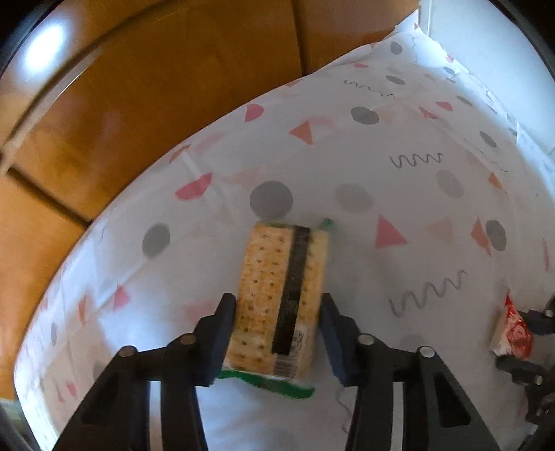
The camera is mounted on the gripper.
Question: For my lab report, what is the width of the cracker sandwich pack?
Answer: 4.3cm

Question: When you look at this picture and think about how far things are from the camera, which would you say is nearer, the cracker sandwich pack or the patterned tablecloth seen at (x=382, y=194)?
Answer: The cracker sandwich pack

